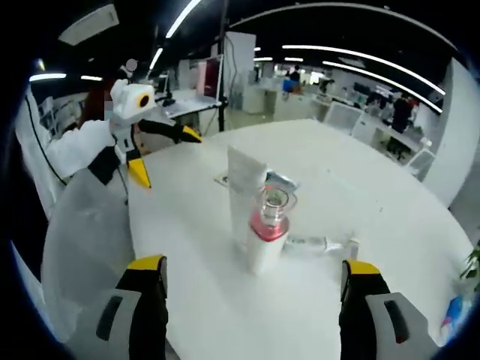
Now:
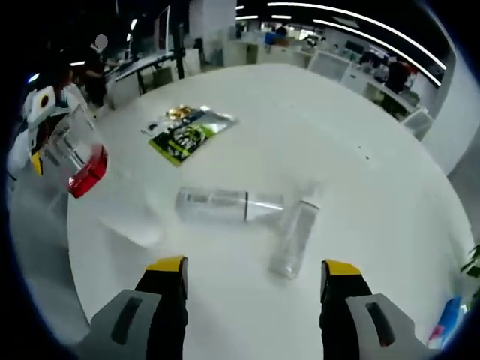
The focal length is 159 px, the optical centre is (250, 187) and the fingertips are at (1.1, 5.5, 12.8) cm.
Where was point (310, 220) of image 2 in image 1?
[356, 250]
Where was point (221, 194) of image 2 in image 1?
[311, 239]
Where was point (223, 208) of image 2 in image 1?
[314, 247]
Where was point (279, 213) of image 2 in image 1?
[341, 249]
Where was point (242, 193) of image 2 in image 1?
[322, 238]
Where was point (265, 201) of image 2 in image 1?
[334, 242]
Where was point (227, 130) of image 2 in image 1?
[293, 192]
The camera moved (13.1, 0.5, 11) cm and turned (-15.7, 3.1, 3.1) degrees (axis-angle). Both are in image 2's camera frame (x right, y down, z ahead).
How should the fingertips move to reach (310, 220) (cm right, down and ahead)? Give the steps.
Match in image 1: (356, 250)
Lens distortion: too large to triangulate
Depth ≈ 15.8 cm
Right of the camera ≈ 6.5 cm
Down from the camera ≈ 3.5 cm
Offset = (right, down, depth) − fingertips = (6.5, 3.5, 15.8) − (1.1, 5.5, 12.8) = (5.4, -2.0, 3.0) cm
Between the fingers? no
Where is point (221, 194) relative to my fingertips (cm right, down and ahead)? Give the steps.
Match in image 1: (311, 239)
Lens distortion: too large to triangulate
Depth ≈ 17.2 cm
Right of the camera = (x − centre x) × depth / focal length = (221 − 250) × 17.2 / 159 = -3.1 cm
Down from the camera = (y − centre y) × depth / focal length = (194 − 187) × 17.2 / 159 = 0.8 cm
Offset = (right, down, depth) − fingertips = (-3.1, 0.8, 17.2) − (1.1, 5.5, 12.8) = (-4.2, -4.7, 4.4) cm
Between the fingers? no
